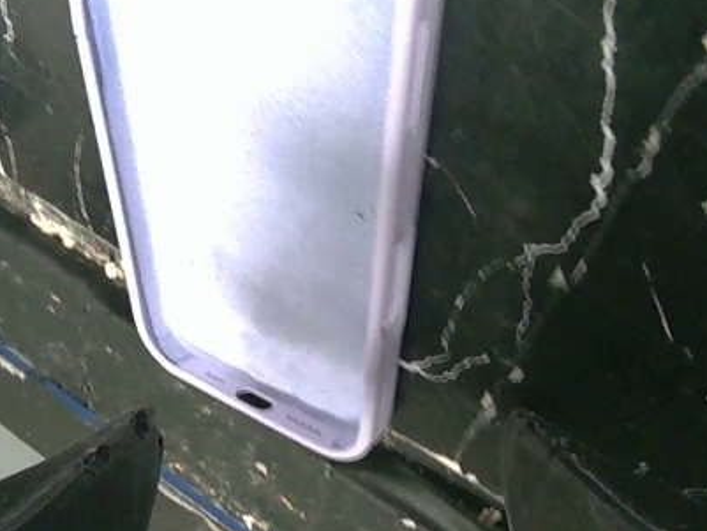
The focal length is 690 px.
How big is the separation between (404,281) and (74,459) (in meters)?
0.07

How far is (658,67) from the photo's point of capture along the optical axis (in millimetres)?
104

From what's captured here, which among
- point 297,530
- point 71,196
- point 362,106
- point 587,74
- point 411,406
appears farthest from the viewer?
point 297,530

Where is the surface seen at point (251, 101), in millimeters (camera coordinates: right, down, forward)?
(-21, -33, 145)

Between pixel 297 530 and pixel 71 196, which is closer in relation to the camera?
pixel 71 196

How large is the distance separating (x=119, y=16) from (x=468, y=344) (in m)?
0.10

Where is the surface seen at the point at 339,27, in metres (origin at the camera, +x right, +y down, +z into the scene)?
(-0.003, -0.042, 0.126)

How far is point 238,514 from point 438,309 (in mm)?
136

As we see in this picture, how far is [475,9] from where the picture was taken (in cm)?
11.4

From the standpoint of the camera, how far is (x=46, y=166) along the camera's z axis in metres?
0.20

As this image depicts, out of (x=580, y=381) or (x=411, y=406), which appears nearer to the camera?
(x=580, y=381)

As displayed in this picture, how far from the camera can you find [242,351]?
0.601 ft

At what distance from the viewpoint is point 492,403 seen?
14.9cm

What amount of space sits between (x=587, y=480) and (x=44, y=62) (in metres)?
0.16

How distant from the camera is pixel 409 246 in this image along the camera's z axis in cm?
14.1

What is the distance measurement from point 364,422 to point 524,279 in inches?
2.25

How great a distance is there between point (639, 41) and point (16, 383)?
0.26 meters

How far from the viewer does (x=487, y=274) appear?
0.444 ft

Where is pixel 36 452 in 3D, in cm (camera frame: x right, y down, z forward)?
(-14.5, 8.5, 30.5)

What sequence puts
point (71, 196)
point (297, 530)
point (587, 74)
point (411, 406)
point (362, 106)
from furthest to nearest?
point (297, 530)
point (71, 196)
point (411, 406)
point (362, 106)
point (587, 74)

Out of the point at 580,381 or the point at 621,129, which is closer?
the point at 621,129

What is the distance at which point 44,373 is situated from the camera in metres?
0.27

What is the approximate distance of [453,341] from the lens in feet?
0.48
